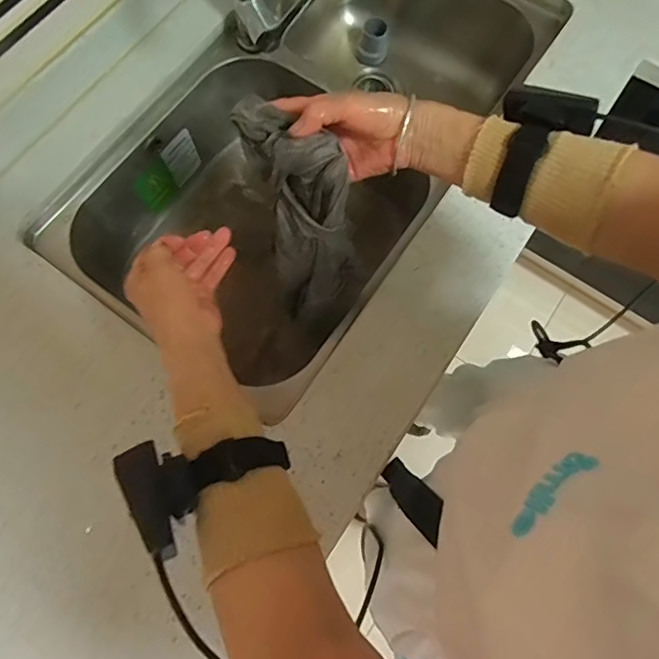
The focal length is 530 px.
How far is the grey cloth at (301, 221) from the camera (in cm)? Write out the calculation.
Edges: (248, 95), (324, 310)
Physical span: about 23.3 cm
Span in pixels = sqrt((324 - 248)^2 + (310 - 95)^2) = 228 px
Distance = focal length * physical span / span in pixels = 530 * 23.3 / 228 = 54.2 cm
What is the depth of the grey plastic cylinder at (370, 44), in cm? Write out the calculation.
Edges: (381, 18), (366, 66)
Physical span: about 8.8 cm
Span in pixels = sqrt((381 - 366)^2 + (66 - 18)^2) = 50 px
Distance = focal length * physical span / span in pixels = 530 * 8.8 / 50 = 93.3 cm
